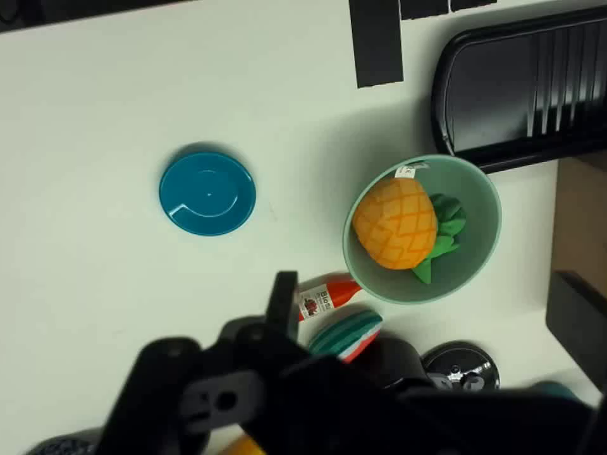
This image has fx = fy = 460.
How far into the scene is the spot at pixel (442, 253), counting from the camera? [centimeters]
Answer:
50.1cm
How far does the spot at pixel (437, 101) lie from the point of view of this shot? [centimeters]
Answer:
47.3cm
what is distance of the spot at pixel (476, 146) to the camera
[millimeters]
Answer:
517mm
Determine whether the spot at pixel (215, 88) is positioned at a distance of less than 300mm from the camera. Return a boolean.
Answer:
false
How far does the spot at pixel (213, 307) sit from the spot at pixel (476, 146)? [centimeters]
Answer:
36.3cm
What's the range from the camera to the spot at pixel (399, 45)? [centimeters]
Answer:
46.7cm
